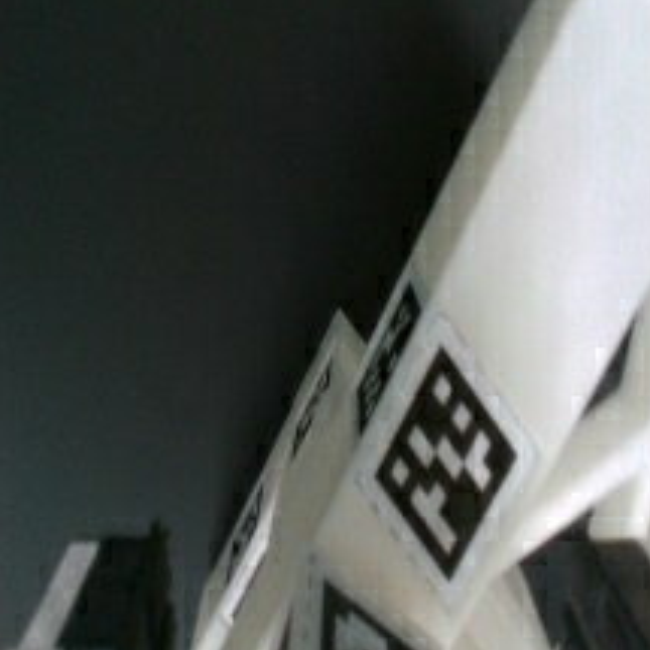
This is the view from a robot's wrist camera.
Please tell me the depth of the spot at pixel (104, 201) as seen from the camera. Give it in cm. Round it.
19 cm.
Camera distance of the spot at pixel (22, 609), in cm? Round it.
21 cm.
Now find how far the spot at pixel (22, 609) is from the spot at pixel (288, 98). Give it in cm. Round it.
17 cm.
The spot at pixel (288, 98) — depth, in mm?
182 mm.
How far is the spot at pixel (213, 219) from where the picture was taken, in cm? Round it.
19 cm.
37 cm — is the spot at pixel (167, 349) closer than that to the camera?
Yes.
